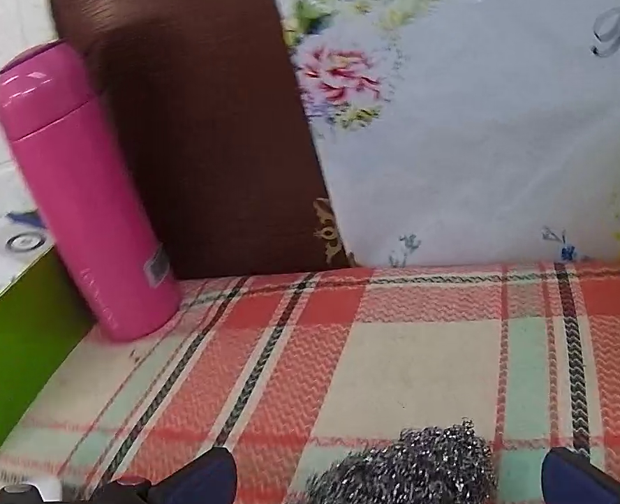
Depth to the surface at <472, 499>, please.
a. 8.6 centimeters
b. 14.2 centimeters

b. 14.2 centimeters

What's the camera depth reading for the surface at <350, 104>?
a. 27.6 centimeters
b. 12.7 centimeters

a. 27.6 centimeters

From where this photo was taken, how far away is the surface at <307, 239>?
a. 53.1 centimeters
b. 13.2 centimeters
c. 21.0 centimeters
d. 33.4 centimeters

d. 33.4 centimeters

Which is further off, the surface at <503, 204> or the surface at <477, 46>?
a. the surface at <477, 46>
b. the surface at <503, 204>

b. the surface at <503, 204>

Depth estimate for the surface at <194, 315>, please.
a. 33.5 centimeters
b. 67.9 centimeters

a. 33.5 centimeters

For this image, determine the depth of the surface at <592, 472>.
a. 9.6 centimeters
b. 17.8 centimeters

a. 9.6 centimeters

